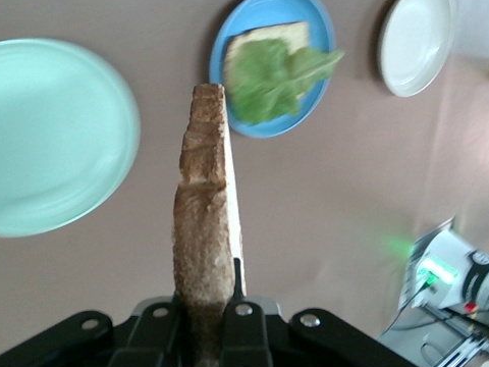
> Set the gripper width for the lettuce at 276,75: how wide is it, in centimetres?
I'd estimate 10.3 cm.
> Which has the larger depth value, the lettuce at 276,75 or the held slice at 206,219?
The lettuce is farther.
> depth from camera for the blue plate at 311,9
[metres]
Approximately 0.532 m.
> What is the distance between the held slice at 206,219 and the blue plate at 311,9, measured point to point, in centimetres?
About 46.0 cm.
